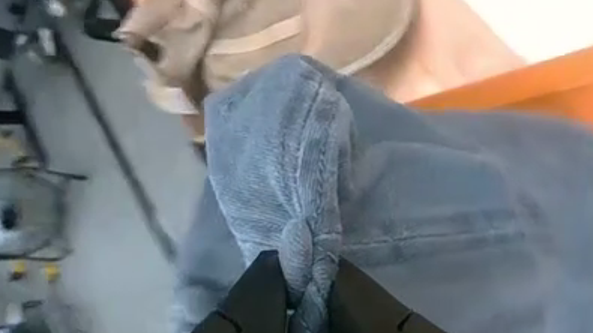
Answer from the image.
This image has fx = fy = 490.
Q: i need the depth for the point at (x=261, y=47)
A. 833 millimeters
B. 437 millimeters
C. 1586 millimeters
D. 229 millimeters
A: B
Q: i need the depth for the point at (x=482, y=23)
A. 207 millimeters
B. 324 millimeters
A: B
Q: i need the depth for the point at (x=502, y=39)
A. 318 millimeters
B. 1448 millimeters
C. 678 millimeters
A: A
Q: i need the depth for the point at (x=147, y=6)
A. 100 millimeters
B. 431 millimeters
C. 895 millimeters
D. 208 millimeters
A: B
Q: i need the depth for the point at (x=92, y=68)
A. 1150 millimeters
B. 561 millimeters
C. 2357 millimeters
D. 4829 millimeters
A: C
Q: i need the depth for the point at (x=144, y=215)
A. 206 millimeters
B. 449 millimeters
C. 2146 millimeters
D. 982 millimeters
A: C
